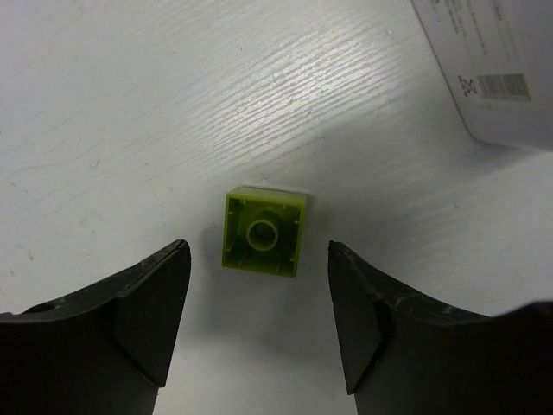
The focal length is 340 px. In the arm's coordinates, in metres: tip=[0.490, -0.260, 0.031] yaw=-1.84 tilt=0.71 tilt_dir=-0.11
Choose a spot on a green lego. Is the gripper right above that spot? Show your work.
Green lego: pixel (263, 218)
Where the gripper would land: (257, 248)
Gap right in the picture ≈ 0.004 m
Gap up in the picture ≈ 0.016 m
Picture right, in the arm's axes = (cos(yaw), sin(yaw)) = (cos(-1.84), sin(-1.84)) = (-0.266, -0.964)
Picture up, in the arm's axes = (-sin(yaw), cos(yaw)) = (0.964, -0.266)
Move = gap right × picture right + gap up × picture up = 0.004 × (-0.266, -0.964) + 0.016 × (0.964, -0.266) = (0.014, -0.008) m
Target = tip + move = (0.490, -0.260) + (0.014, -0.008) = (0.504, -0.268) m
Distance to move = √(0.014² + (-0.008)²) = 0.016 m
Lined up (within 0.02 m)? 0.016 < 0.02, so yes
